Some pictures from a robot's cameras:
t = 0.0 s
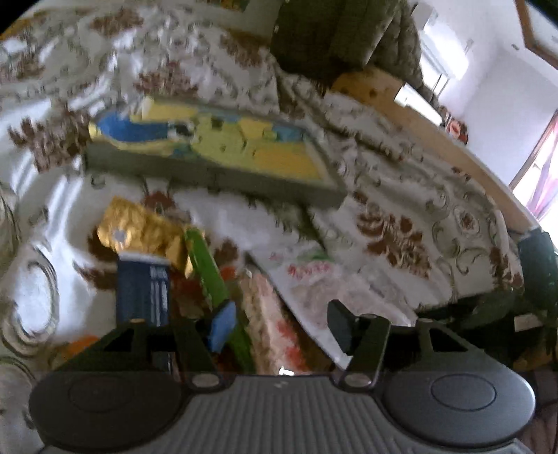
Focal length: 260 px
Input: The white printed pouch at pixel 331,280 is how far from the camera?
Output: 25.6 cm.
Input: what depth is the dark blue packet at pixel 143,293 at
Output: 16.8 cm.
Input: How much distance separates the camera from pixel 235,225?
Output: 29.5 cm.
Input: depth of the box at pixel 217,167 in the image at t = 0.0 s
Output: 28.8 cm.
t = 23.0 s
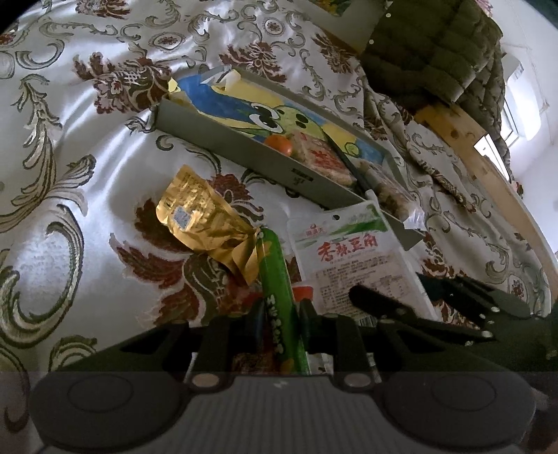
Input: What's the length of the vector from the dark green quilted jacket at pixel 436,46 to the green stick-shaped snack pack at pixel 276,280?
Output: 93.4 cm.
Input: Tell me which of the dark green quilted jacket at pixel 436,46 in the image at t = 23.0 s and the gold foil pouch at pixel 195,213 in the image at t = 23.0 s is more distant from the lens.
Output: The dark green quilted jacket.
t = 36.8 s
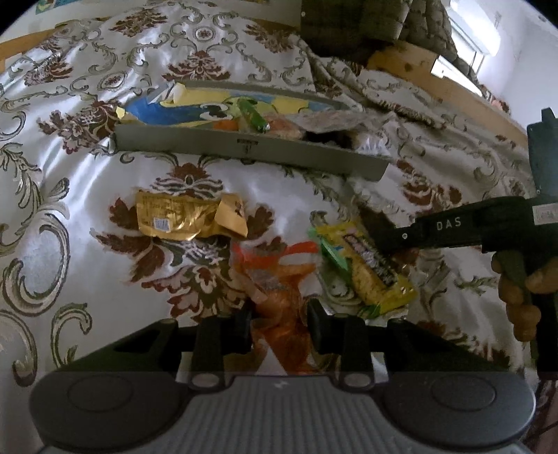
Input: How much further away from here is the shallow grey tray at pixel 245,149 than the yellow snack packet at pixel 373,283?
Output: 8.3 cm.
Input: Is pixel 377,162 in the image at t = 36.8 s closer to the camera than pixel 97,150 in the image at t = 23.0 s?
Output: Nope.
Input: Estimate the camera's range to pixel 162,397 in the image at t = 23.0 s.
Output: 4.9 cm.
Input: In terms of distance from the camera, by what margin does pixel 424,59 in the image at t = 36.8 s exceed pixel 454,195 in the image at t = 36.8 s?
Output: 16.5 cm.
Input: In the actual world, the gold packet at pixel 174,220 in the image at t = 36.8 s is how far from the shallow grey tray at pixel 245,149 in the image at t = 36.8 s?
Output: 13.4 cm.
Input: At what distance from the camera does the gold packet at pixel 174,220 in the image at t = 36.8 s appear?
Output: 20.0 cm.
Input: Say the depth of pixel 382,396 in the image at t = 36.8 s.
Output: 5.0 cm.
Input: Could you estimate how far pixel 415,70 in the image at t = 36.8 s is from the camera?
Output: 54.5 cm.
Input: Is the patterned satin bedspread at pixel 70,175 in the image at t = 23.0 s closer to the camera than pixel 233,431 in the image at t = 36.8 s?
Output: Nope.
